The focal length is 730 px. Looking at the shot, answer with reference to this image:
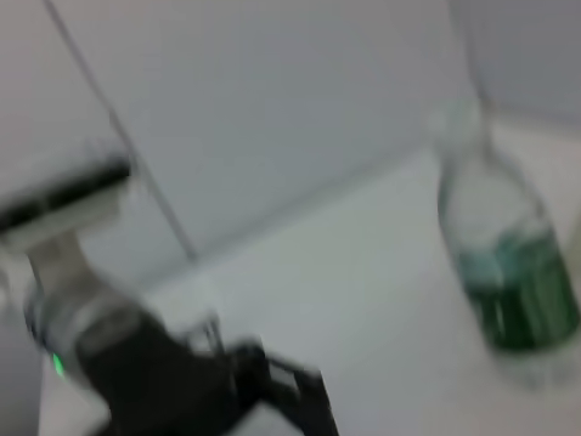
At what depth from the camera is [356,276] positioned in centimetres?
66.2

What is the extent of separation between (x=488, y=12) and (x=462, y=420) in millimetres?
510

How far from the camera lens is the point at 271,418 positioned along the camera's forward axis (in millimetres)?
519

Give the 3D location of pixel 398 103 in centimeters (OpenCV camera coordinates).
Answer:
(12.9, -13.7, 89.3)

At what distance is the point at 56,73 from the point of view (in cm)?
77.4

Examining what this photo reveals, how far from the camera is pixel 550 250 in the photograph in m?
0.413

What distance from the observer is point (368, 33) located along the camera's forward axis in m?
0.858

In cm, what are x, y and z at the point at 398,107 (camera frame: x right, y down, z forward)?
(12.9, -13.3, 89.5)

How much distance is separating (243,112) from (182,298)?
22.5cm

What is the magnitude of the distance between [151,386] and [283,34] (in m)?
0.565

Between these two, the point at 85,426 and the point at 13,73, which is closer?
the point at 85,426

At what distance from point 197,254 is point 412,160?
27.7cm

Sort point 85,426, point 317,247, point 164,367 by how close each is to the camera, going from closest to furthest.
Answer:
point 164,367, point 85,426, point 317,247

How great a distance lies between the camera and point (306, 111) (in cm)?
86.4

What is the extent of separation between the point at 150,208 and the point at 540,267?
1.730ft

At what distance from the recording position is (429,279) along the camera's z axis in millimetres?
604

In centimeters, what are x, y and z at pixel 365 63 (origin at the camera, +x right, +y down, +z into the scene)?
(8.7, -18.0, 86.7)

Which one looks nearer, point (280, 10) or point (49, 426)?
point (49, 426)

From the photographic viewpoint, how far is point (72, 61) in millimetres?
775

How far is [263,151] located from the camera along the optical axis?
0.863 m

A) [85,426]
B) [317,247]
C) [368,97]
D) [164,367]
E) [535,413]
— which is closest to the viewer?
[164,367]

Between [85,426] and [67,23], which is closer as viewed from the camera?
[85,426]

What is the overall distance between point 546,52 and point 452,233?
1.317 ft
